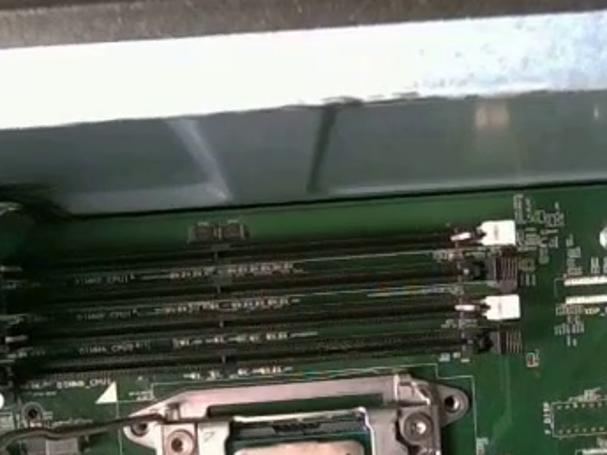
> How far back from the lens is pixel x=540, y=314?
0.209 metres
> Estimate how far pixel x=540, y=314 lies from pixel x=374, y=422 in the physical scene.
0.060 metres
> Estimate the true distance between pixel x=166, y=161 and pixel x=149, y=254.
0.049 metres
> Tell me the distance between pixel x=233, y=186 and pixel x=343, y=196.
0.038 metres
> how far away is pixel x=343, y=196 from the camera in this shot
0.203 metres
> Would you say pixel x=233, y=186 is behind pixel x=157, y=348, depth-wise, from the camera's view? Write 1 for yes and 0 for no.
0
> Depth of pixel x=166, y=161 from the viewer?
0.166 metres
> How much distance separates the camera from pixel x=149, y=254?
0.207 metres
